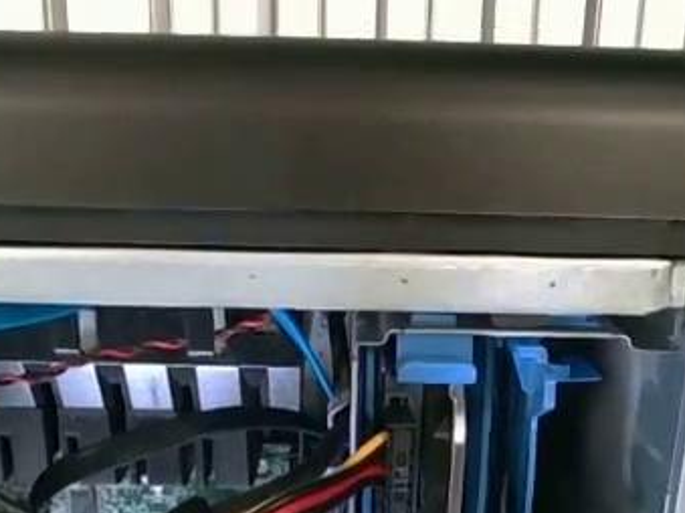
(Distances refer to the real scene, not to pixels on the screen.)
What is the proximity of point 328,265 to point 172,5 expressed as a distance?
0.645 ft

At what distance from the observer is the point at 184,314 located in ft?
0.711

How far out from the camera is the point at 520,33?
1.016 ft

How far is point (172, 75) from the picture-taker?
145mm

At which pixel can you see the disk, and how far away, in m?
(453, 511), 0.181 m

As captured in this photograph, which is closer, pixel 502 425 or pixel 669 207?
pixel 669 207

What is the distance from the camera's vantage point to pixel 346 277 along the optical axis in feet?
0.493

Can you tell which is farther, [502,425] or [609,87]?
[502,425]

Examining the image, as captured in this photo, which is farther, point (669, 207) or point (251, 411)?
point (251, 411)

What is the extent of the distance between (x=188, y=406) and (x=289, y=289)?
0.324 feet

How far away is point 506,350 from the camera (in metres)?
0.211

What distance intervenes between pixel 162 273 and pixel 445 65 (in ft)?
0.212

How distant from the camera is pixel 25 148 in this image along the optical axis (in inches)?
5.71

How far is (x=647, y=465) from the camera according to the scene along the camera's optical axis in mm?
192

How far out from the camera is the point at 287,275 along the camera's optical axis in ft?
0.493

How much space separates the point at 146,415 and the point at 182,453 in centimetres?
1.7

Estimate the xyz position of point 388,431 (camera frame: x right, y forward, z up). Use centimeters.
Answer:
(1.0, 17.1, -3.8)

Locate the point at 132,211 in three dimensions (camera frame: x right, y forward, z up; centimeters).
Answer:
(-3.9, 14.8, 0.8)
